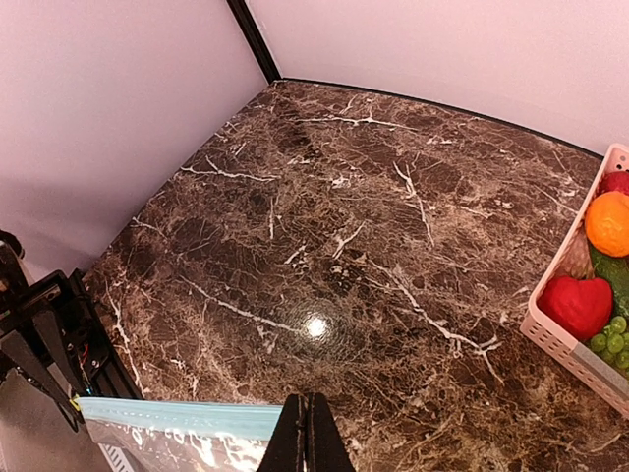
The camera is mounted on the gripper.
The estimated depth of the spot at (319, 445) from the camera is 6.5 cm.
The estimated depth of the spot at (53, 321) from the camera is 18.5 cm.
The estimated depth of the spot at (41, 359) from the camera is 17.4 cm.
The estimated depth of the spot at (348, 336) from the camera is 39.0 cm.
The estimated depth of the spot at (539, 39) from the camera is 35.3 cm.
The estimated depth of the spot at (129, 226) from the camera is 68.5 cm.
